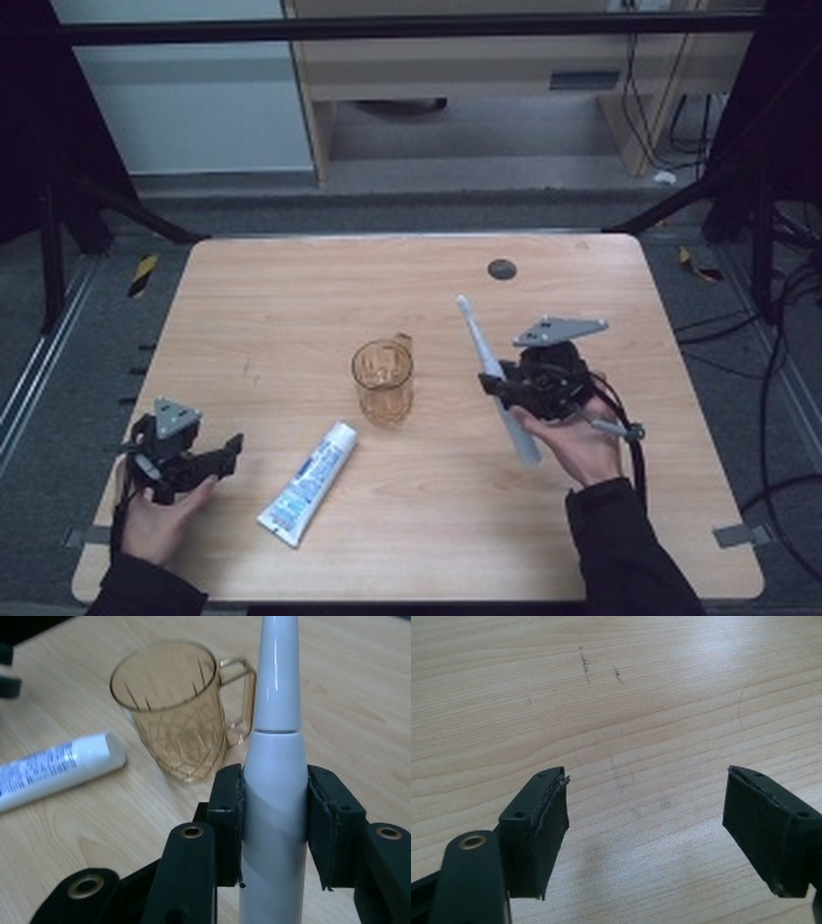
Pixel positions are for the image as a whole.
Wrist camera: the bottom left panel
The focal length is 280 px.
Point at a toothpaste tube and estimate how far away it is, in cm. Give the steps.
Position in the image: (37, 776)
Endpoints: (38, 752), (53, 792)
Size in the image = sqrt((53 - 38)^2 + (792 - 752)^2) = 43 px
Actual size ≈ 3.8 cm
Depth = focal length * actual size / size in the image = 280 * 3.8 / 43 = 24.7 cm
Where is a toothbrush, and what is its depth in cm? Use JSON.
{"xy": [273, 776], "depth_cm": 8.8}
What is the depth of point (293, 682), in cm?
8.7
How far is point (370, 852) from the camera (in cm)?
6.6
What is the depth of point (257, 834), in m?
0.092
